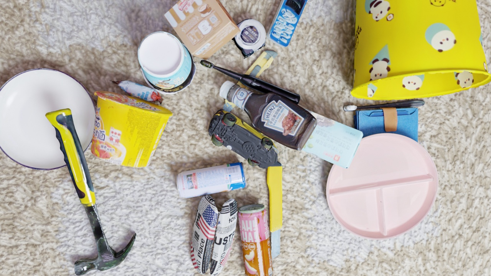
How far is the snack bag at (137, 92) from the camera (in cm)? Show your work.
Endpoints: (111, 81), (162, 99)
Physical span ≈ 10.6 cm
Span in pixels = √((162 - 111)² + (99 - 81)²) = 54 px
Focal length ≈ 350 px
Distance = focal length · physical span / span in pixels = 350 · 10.6 / 54 = 68.7 cm
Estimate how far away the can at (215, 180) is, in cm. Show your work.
Endpoints: (176, 186), (244, 174)
Physical span ≈ 13.6 cm
Span in pixels = √((244 - 176)² + (186 - 174)²) = 69 px
Distance = focal length · physical span / span in pixels = 350 · 13.6 / 69 = 69.0 cm
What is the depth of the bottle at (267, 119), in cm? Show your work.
Endpoints: (221, 85), (309, 136)
Physical span ≈ 19.4 cm
Span in pixels = √((309 - 221)² + (136 - 85)²) = 102 px
Distance = focal length · physical span / span in pixels = 350 · 19.4 / 102 = 66.6 cm
